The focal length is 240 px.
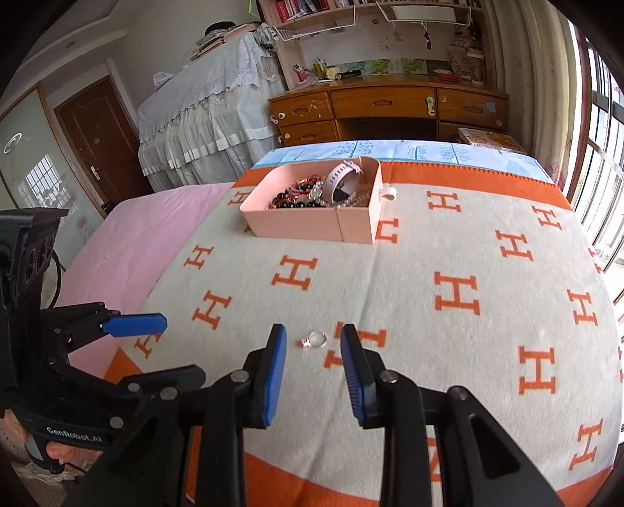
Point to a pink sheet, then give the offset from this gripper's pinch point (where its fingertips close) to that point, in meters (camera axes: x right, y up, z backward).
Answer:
[136,242], offset (-0.703, 0.142, -0.628)

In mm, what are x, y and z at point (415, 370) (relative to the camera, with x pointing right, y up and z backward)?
(80, -80, -163)

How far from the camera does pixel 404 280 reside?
220 mm

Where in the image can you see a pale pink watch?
[343, 175]

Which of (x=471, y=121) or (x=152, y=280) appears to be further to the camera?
(x=471, y=121)

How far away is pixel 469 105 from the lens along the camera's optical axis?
2.148ft

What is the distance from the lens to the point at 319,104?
955 millimetres

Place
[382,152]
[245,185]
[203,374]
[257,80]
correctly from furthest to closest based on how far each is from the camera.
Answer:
[257,80] → [245,185] → [382,152] → [203,374]

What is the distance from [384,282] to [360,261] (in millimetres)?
38

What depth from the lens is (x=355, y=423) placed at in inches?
5.85

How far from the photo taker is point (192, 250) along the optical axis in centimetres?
35.2

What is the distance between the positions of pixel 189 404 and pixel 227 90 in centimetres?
149.3

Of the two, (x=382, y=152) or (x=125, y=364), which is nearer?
(x=125, y=364)

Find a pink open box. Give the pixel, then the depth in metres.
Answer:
(312, 228), 0.276 metres

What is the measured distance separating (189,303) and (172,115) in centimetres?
177.6

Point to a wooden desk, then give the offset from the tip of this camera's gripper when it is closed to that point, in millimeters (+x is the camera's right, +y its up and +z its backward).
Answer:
[390,105], offset (340, 760, -703)

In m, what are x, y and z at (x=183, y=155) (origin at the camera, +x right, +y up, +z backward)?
(-0.914, 0.801, -1.374)

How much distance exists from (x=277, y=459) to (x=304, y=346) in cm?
10.3

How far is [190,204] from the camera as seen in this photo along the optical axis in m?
0.79

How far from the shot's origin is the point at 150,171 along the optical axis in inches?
67.17

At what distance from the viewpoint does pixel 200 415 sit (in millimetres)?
63
